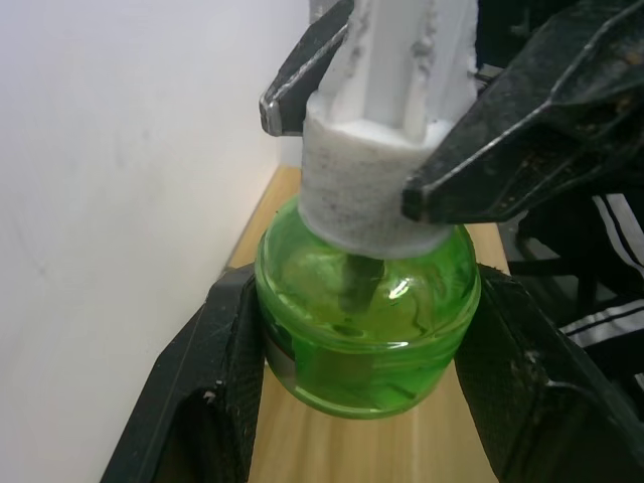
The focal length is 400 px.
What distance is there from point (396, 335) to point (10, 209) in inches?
9.54

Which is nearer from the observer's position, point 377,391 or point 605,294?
point 377,391

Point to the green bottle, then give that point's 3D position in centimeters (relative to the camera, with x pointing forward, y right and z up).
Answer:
(368, 321), at (6.4, 0.7, -1.3)

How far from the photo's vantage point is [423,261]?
0.065 m

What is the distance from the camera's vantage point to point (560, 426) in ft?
0.188

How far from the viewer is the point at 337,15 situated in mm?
69

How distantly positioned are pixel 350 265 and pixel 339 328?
10 mm

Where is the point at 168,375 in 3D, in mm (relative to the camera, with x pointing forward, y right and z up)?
(60, -24, -21)

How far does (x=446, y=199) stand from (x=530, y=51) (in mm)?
31

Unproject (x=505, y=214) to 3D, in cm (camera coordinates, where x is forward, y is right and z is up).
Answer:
(6.8, 3.2, 0.4)

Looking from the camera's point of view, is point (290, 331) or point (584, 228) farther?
point (584, 228)

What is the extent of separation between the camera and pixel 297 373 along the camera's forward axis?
2.86 inches

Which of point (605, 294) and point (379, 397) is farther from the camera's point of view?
point (605, 294)

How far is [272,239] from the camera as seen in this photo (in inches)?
2.83

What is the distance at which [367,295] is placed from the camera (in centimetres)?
6.3

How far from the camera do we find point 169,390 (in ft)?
0.190

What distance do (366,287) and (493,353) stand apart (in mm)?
26

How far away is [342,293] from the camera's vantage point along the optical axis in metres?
0.064
